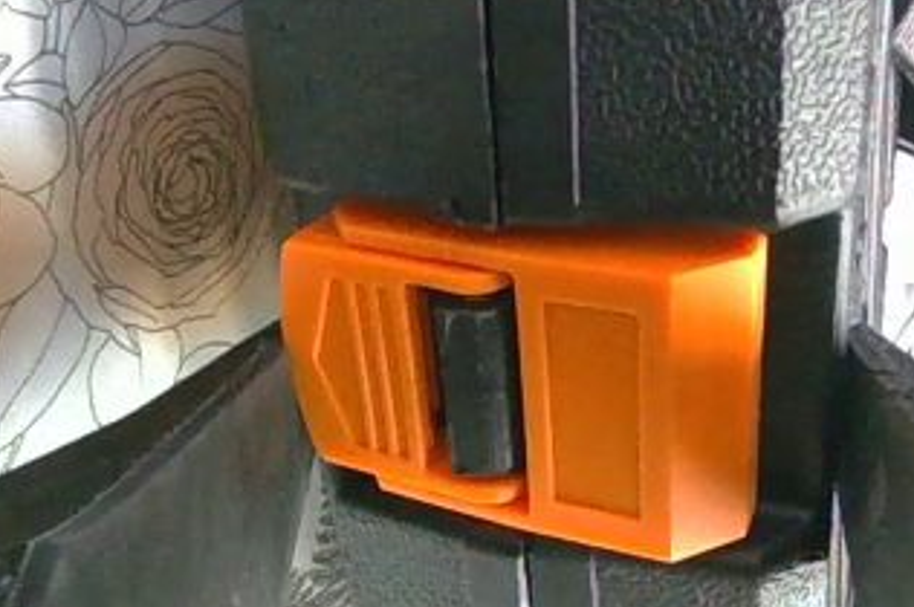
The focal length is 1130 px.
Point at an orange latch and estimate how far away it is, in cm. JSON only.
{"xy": [637, 322], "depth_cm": 11.1}
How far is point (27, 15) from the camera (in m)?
0.122
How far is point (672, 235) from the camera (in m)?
0.114
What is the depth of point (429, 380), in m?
0.123
